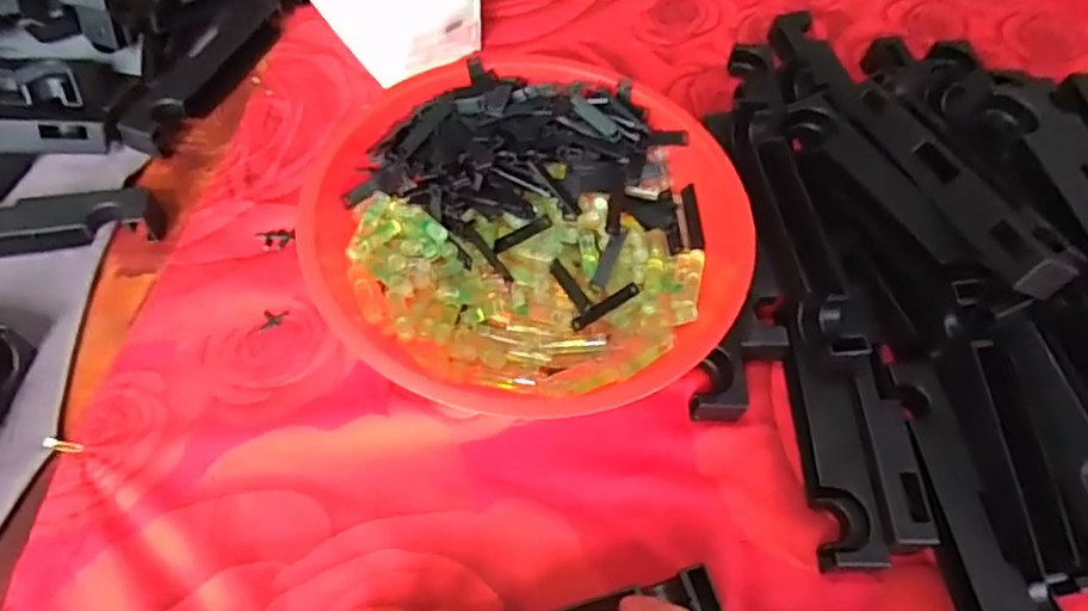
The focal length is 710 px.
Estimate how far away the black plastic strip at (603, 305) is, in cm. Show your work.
Endpoints: (572, 327), (638, 285)
Real span: about 4.7 cm
Span in the image = sqrt((638 - 572)^2 + (327 - 285)^2) = 78 px
Depth = focal length * real span / span in the image = 710 * 4.7 / 78 = 42.8 cm
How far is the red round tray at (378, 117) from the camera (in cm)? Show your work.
Endpoints: (295, 235), (755, 235)
Real span: about 28.3 cm
Span in the image = 755 - 295 = 460 px
Depth = focal length * real span / span in the image = 710 * 28.3 / 460 = 43.7 cm
